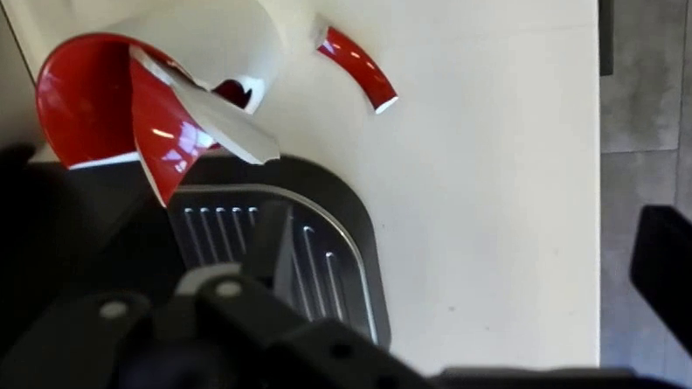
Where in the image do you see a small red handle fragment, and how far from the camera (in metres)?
(358,68), 0.354 m

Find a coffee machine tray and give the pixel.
(335,262)

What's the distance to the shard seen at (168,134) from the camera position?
Approximately 0.306 m.

